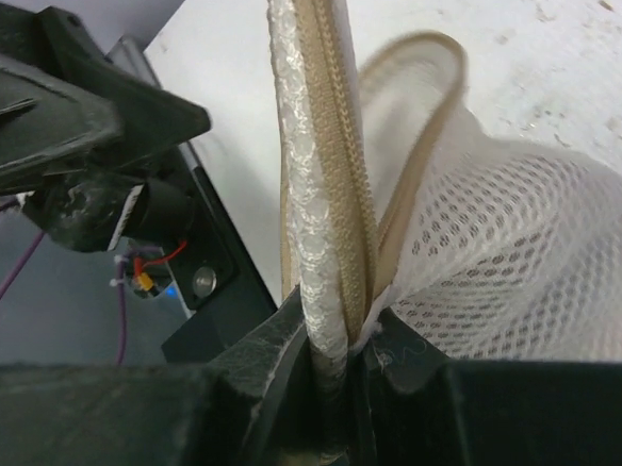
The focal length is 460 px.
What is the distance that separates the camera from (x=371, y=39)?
1.356 ft

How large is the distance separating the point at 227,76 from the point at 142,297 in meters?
0.26

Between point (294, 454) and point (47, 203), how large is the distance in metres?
0.38

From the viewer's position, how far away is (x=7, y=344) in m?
0.65

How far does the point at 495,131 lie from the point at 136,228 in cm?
32.0

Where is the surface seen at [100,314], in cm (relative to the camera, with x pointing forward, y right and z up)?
(55.3, -24.2, -9.4)

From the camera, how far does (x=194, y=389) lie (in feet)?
0.12

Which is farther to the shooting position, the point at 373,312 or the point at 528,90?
the point at 528,90

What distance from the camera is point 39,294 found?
2.072 feet

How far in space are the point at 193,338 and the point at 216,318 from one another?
35 millimetres

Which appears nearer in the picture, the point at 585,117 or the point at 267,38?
the point at 585,117

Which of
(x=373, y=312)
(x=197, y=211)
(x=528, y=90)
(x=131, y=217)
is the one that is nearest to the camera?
(x=373, y=312)

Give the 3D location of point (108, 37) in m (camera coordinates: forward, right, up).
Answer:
(0.621, -0.265, 0.257)

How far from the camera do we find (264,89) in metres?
0.48

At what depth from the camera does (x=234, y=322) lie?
0.44 meters

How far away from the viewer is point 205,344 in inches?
17.92

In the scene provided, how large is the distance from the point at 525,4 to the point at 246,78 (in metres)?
0.28

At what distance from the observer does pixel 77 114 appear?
19.1 centimetres

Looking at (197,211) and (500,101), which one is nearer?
(500,101)

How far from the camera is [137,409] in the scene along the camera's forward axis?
0.108ft

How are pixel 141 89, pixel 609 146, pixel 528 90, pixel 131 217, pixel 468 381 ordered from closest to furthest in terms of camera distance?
pixel 468 381
pixel 141 89
pixel 609 146
pixel 528 90
pixel 131 217

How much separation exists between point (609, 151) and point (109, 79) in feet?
1.04

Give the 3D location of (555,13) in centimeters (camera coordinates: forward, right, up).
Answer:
(32.6, 18.1, 16.3)
